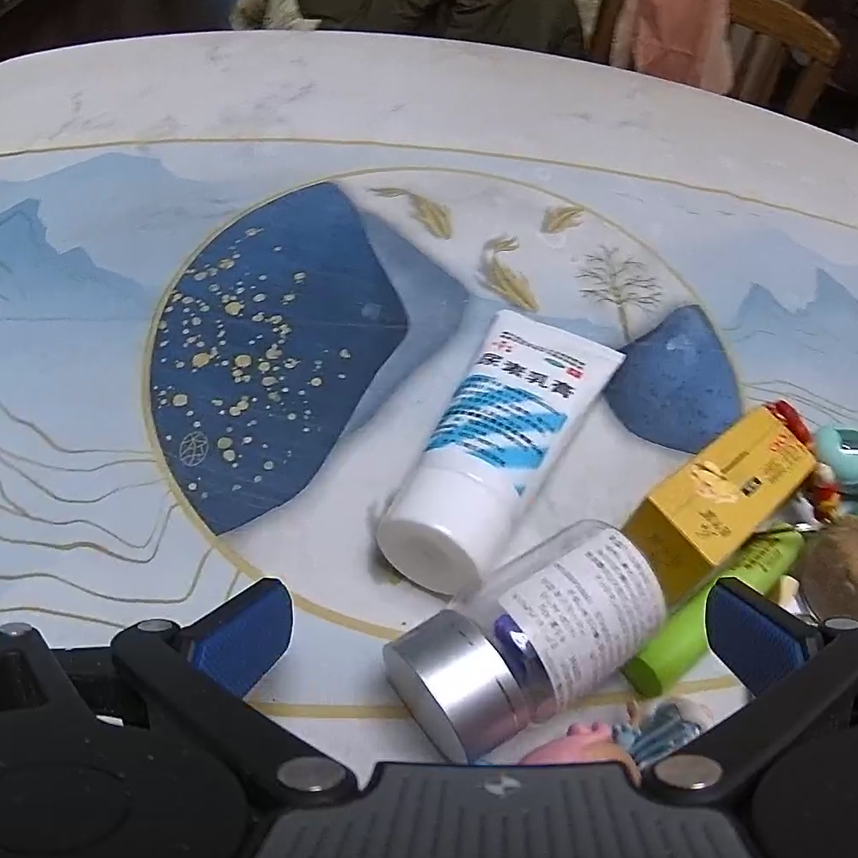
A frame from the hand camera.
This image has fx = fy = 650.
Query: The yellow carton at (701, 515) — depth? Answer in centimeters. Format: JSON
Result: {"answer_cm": 19.2}
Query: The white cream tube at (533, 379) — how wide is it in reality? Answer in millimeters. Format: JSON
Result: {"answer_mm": 37}
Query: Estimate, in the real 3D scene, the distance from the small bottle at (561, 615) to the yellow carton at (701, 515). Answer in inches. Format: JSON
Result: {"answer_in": 2.5}
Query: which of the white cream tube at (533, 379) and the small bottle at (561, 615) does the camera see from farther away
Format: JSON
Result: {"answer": "white cream tube"}
